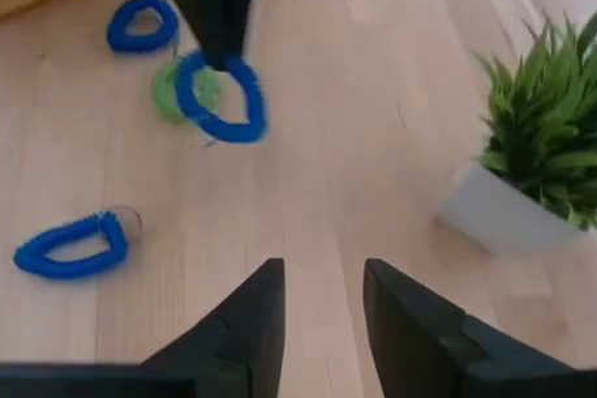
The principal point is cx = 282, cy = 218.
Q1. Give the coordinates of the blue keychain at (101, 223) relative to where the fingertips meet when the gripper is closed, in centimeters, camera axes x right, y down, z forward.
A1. (-11.1, -1.4, 12.8)

